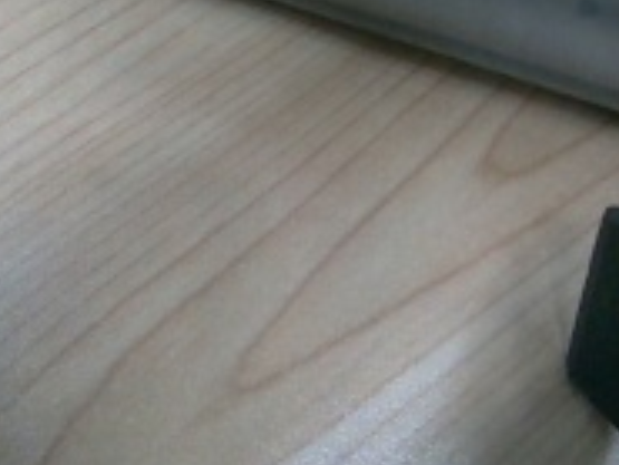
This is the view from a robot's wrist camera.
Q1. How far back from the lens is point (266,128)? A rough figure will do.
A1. The estimated depth of point (266,128) from the camera is 113 mm.

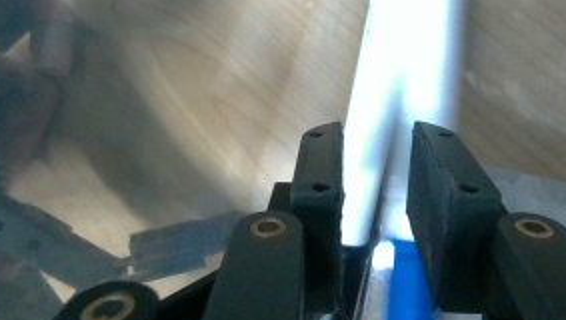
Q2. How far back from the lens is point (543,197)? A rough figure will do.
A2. The estimated depth of point (543,197) from the camera is 123 mm.

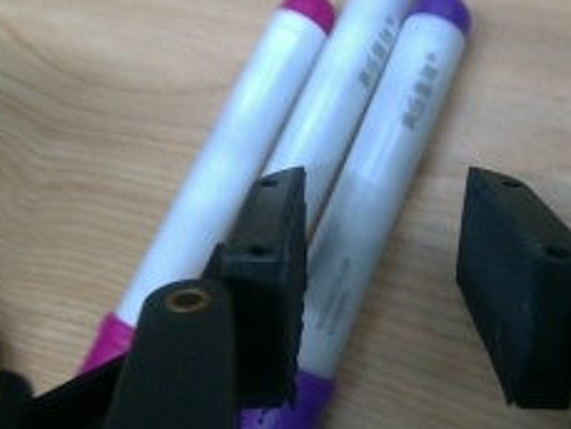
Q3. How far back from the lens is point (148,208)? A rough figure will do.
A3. The estimated depth of point (148,208) from the camera is 145 mm.

